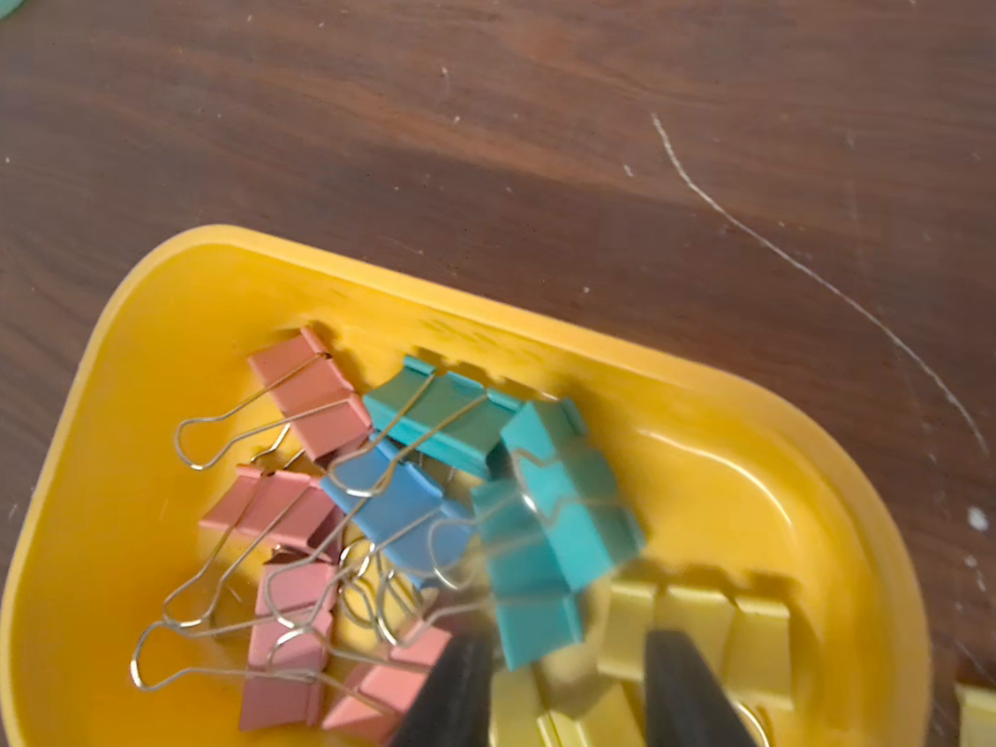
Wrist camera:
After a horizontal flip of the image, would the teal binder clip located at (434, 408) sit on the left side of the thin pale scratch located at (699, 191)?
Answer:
no
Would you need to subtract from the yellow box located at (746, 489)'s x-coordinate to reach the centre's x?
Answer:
yes
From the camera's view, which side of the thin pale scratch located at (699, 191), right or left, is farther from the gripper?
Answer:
right
